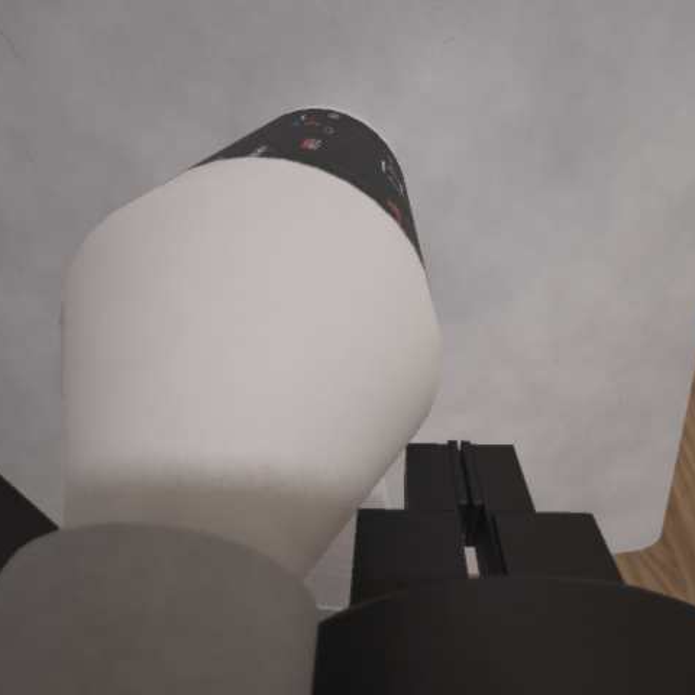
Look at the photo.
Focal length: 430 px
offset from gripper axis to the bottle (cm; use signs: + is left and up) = [+3.6, +5.8]
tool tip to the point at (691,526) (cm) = 30.2
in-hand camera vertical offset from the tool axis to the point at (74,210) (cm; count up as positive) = +4.2
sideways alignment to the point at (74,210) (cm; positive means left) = +15.1
